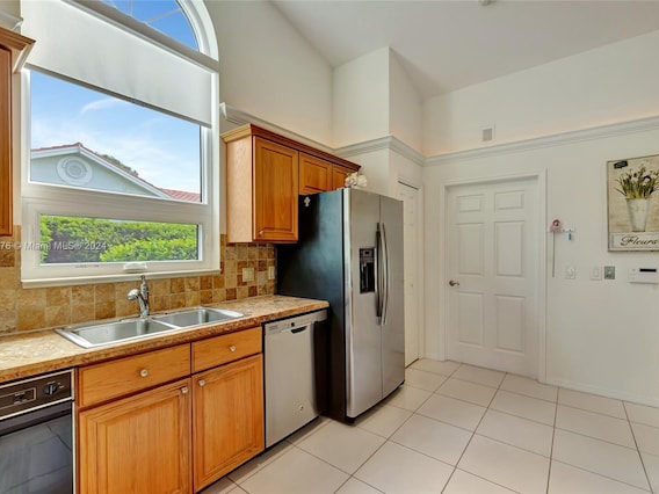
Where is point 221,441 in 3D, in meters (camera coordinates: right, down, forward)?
(-0.62, 1.11, 1.85)

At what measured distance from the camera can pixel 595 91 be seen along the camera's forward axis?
3.13 metres

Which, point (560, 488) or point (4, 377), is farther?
point (560, 488)

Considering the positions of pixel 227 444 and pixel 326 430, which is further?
pixel 326 430

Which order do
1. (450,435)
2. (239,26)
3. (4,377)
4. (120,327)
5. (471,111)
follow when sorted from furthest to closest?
(471,111) > (239,26) > (450,435) > (120,327) > (4,377)

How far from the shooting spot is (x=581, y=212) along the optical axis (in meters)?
3.13

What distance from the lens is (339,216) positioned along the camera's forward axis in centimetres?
253

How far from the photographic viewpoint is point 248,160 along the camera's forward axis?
2478 mm

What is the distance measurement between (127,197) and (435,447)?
2.69 metres

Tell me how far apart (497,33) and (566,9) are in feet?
1.74

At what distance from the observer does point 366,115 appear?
3568 millimetres

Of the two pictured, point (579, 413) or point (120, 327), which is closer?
point (120, 327)

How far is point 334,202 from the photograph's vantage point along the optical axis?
256 centimetres

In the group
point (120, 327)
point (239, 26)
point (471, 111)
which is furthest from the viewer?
point (471, 111)

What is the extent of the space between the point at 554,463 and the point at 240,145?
3065 millimetres

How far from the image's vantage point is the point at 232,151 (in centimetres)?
262

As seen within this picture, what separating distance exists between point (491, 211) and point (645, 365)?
1.92m

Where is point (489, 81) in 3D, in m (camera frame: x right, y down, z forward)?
(1.80, -1.86, 3.67)

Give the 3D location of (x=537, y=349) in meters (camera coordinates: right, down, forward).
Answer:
(2.17, 1.07, 3.41)

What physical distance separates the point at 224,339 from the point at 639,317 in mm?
3523

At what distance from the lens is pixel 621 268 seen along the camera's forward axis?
117 inches

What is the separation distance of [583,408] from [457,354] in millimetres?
1285

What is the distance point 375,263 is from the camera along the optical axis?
2731 millimetres
